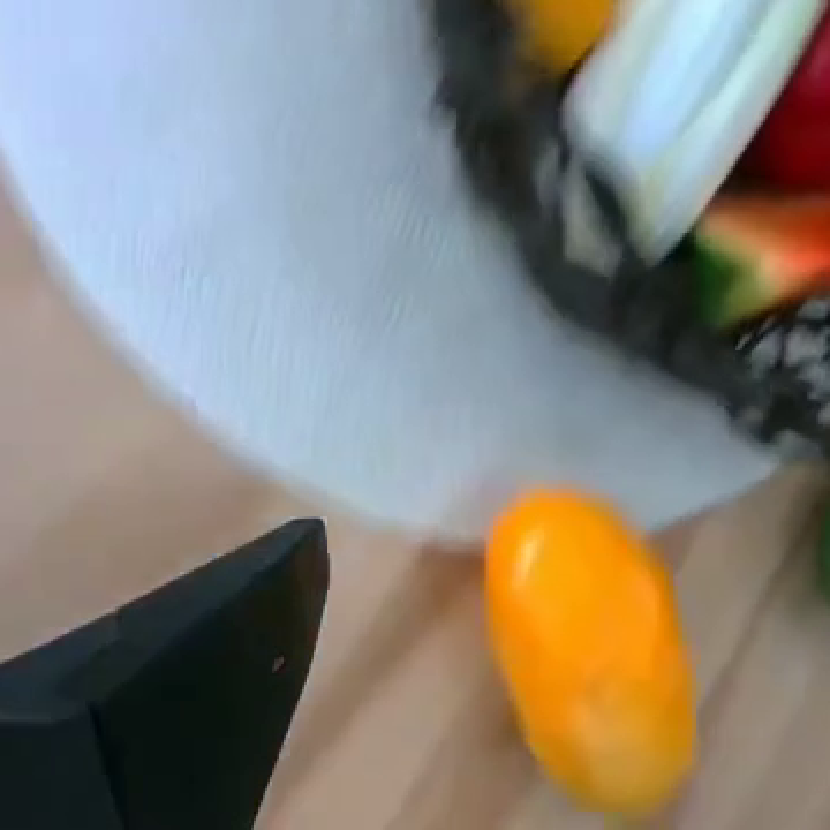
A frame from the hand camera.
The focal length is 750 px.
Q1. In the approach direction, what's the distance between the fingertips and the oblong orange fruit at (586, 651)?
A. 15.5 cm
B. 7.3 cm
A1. B.

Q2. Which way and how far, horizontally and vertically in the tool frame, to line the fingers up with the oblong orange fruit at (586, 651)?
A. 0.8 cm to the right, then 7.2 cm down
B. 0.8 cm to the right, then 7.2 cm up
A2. A.

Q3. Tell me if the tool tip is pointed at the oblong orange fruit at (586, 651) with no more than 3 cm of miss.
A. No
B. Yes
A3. A.

